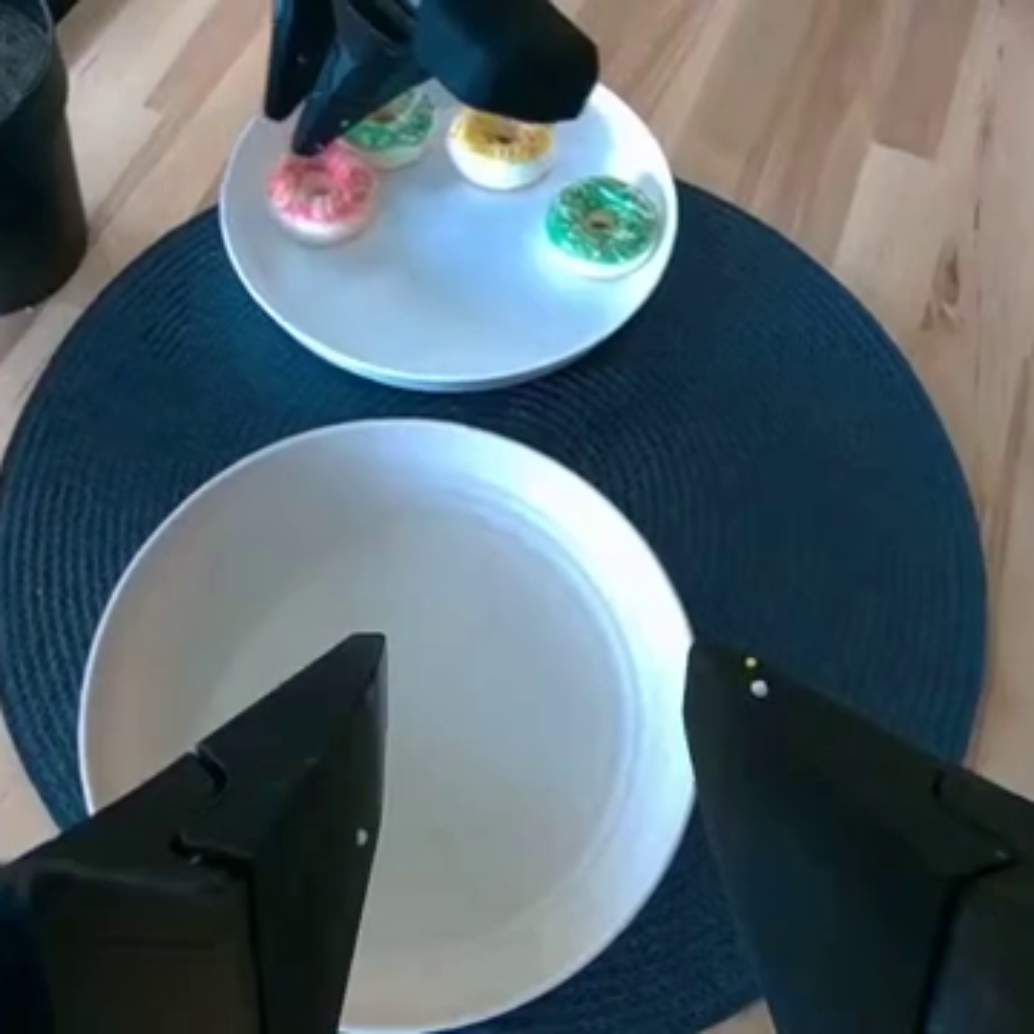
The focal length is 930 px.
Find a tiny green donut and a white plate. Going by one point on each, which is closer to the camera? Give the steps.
Tiny green donut: pixel (601, 213), depth ≈ 40.2 cm
White plate: pixel (403, 529), depth ≈ 34.7 cm
Depths: 34.7 < 40.2
Closer to the camera: white plate
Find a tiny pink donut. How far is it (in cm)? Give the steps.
Position in the image: (323, 188)
Opposite edges: (274, 207), (374, 183)
Size in pixels = √((374 - 274)² + (207 - 183)²) = 103 px
Actual size ≈ 4.5 cm
Depth = focal length × actual size / size in pixels = 930 × 4.5 / 103 = 40.6 cm
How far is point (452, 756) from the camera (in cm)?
31.4
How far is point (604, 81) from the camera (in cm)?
47.4
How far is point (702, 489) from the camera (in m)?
0.368
